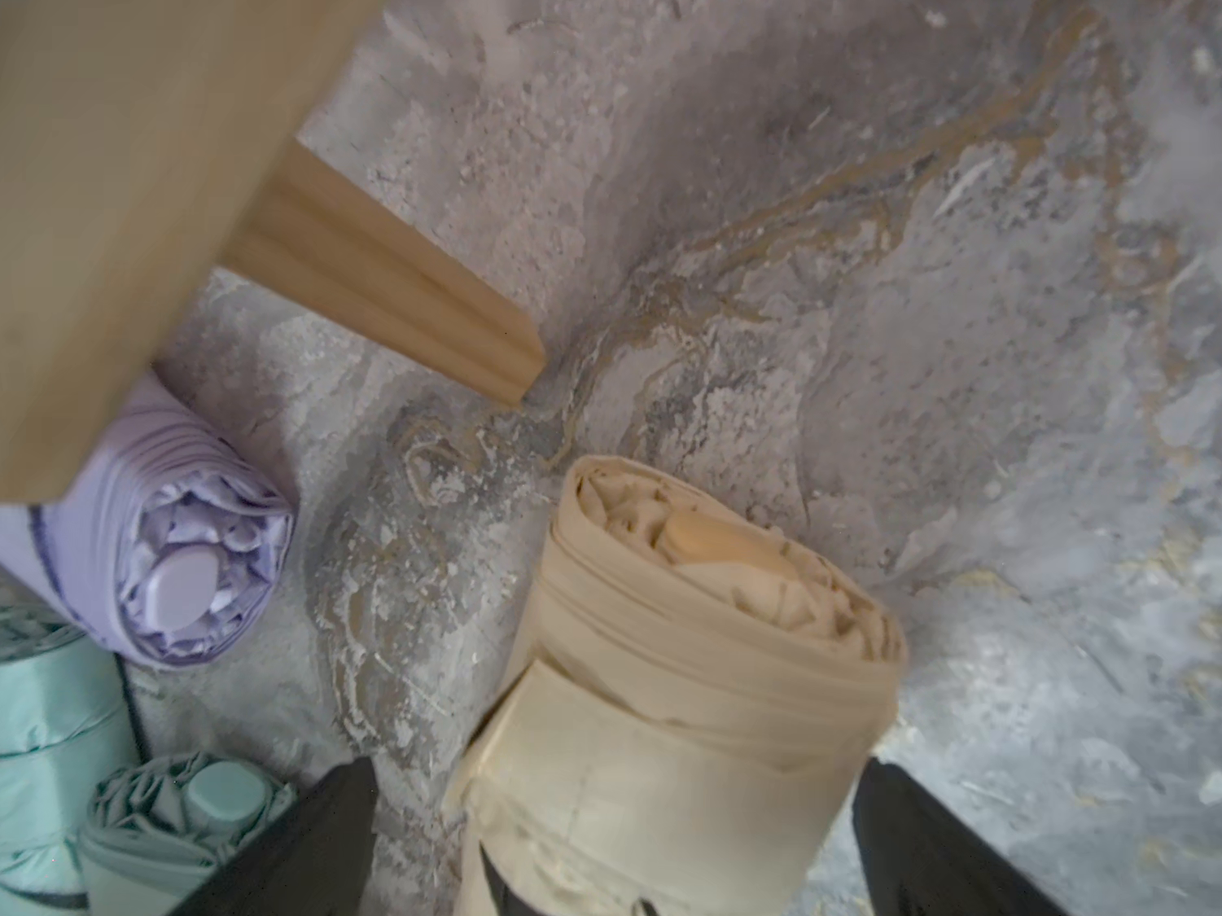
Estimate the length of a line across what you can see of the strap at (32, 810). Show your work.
Real size ≈ 3.1 cm
Opposite edges: (18, 755), (41, 845)
Size in the image = √((41 - 18)² + (845 - 755)²) = 93 px
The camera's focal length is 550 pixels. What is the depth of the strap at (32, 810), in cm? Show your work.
Distance from the camera = focal length × real size / size in the image = 550 × 3.1 / 93 = 18.3 cm
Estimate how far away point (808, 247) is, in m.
0.101
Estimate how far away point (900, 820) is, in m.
0.081
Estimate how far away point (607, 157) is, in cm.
10.9
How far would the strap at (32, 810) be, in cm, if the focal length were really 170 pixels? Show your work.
Distance from the camera = focal length × real size / size in the image = 170 × 3.1 / 93 = 5.7 cm
